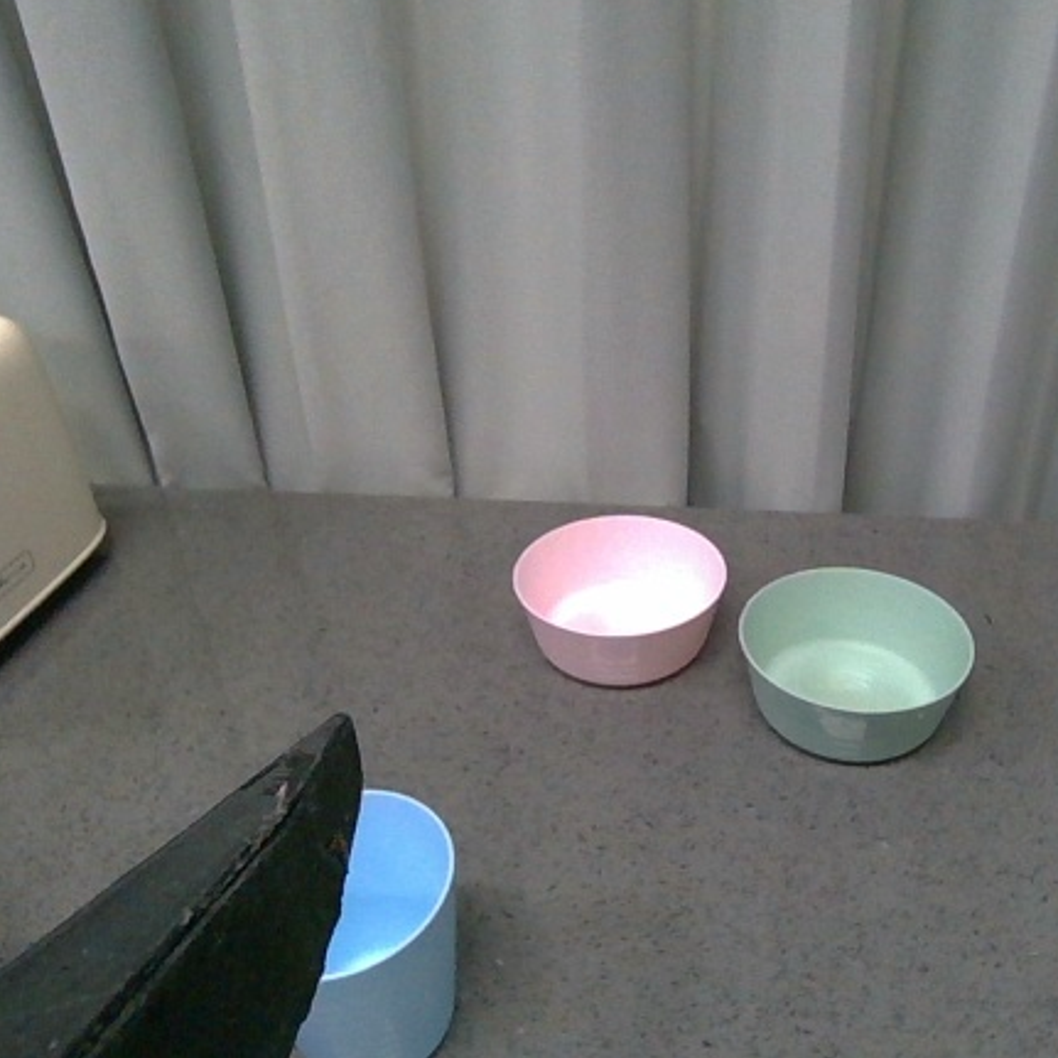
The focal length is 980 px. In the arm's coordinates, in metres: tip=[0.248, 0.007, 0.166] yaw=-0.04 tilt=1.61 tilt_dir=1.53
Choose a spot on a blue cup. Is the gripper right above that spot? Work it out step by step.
Blue cup: pixel (379, 1019)
Where the gripper would land: below the image
Offset right in the image ≈ -0.107 m
Offset up in the image ≈ 0.128 m
Image right, in the arm's axes = (cos(yaw), sin(yaw)) = (cos(-0.04), sin(-0.04)) = (0.999, -0.040)
Image up, in the arm's axes = (-sin(yaw), cos(yaw)) = (0.040, 0.999)
Move = offset right · image right + offset up · image up = -0.107 · (0.999, -0.040) + 0.128 · (0.040, 0.999) = (-0.102, 0.132) m
New position = tip + move = (0.248, 0.007) + (-0.102, 0.132) = (0.146, 0.139) m
Distance to move = √((-0.102)² + 0.132²) = 0.167 m
Lined up (within 0.02 m)? 0.167 ≥ 0.02, so no
